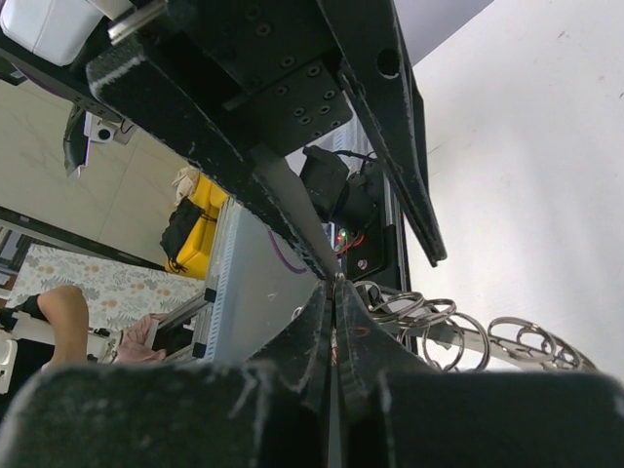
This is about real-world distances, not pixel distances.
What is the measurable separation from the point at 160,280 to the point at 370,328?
2.652 meters

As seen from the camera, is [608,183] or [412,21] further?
[412,21]

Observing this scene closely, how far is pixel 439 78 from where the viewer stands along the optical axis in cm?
63.3

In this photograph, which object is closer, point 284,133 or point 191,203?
point 284,133

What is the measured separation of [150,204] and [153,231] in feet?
0.634

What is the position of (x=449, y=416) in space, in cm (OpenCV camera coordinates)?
(1.0, 1.3, 3.0)

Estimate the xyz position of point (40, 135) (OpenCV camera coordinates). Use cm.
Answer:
(-157.3, -57.4, 253.5)

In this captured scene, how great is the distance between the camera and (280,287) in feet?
2.438

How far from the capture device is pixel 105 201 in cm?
266.2

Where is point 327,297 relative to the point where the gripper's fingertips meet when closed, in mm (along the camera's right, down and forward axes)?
(-4, -1, -27)

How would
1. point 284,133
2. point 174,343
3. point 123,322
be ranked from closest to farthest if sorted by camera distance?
point 284,133, point 174,343, point 123,322

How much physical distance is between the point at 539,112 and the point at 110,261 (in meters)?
2.504

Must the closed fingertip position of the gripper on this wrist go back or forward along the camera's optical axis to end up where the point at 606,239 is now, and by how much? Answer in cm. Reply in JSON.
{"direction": "forward", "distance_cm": 19.5}

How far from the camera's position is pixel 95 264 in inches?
96.80

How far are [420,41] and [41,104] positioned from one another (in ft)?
8.669

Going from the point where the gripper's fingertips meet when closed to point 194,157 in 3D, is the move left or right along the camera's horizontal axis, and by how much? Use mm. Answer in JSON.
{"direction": "left", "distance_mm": 48}

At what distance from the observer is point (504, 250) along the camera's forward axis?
421 mm

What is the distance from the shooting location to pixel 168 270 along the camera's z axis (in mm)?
2697

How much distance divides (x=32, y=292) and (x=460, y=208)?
7.993ft

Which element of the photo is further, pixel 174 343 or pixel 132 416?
pixel 174 343

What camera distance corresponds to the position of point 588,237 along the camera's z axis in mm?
358

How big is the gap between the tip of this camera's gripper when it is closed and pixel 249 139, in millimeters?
63

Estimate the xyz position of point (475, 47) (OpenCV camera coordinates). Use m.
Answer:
(0.236, -0.270, 0.594)

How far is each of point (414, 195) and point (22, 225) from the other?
2.753 metres

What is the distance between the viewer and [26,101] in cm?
254.7

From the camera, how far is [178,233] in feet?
8.539

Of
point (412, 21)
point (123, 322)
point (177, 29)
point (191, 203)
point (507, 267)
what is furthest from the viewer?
point (191, 203)
